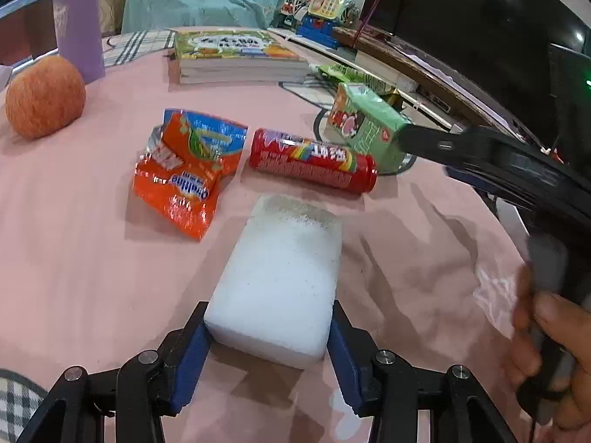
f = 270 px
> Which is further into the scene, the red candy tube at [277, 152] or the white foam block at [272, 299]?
red candy tube
